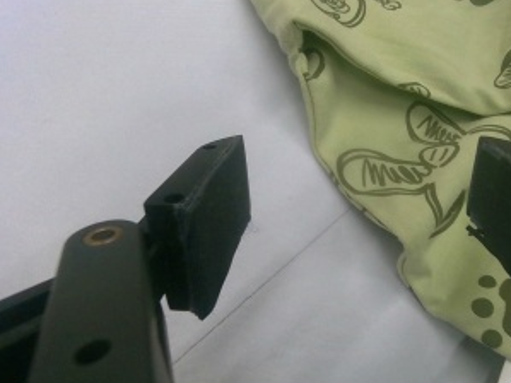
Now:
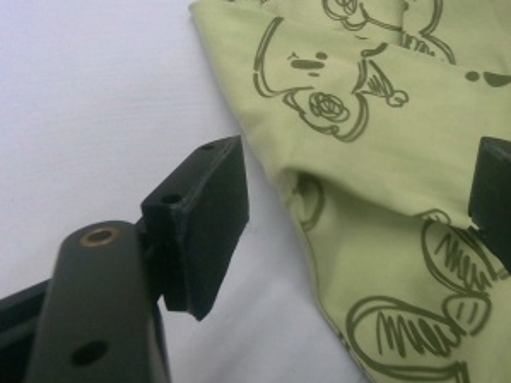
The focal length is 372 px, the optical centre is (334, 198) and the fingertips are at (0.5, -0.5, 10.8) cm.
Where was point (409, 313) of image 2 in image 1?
[391, 163]
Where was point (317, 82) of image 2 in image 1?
out of view
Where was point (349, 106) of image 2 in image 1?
[350, 4]
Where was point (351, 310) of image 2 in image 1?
[341, 155]
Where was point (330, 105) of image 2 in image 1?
out of view
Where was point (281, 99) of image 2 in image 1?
out of view
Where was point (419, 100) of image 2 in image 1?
[410, 7]
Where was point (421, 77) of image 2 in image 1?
out of view
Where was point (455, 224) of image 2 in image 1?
[433, 97]
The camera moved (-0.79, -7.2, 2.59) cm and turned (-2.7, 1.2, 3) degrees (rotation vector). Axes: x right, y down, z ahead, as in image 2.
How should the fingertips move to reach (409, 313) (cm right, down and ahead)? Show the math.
Same point in image 1: (391, 163)
Lens distortion: small
With the camera's turn undone = (391, 163) rotated by (2.7, -1.2, -3) degrees = (381, 143)
Shift in y = 143 - 313 = -170 px
Pixels from centre = 143 - 198 = -55 px
Depth = (focal length × move down - pixels from centre × move ahead) / shift = (372 × (-7.2) - (-55) × 2.59) / (-170) = (-2678.4 - (-142.45)) / (-170) = -2535.95 / (-170) = 14.9 cm
Right of the camera = (x - centre x) × depth / focal length = (409 - 334) × 14.9 / 372 = 3.0 cm
Down from the camera = (y - centre y) × depth / focal length = (313 - 198) × 14.9 / 372 = 4.6 cm
Offset = (right, down, depth) - fingertips = (3.0, 4.6, 14.9) - (0.5, -0.5, 10.8) = (2.5, 5.1, 4.1) cm
Would the fingertips close on that exact spot? no
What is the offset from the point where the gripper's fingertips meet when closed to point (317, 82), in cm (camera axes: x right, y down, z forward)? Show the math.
Same point in image 1: out of view, so can't triangulate
Depth ≈ 16.3 cm
Right of the camera = (x - centre x) × depth / focal length = (317 - 334) × 16.3 / 372 = -0.7 cm
Down from the camera = (y - centre y) × depth / focal length = (82 - 198) × 16.3 / 372 = -5.1 cm
Offset = (right, down, depth) - fingertips = (-0.7, -5.1, 16.3) - (0.5, -0.5, 10.8) = (-1.2, -4.6, 5.5) cm
Would the fingertips close on that exact spot? no
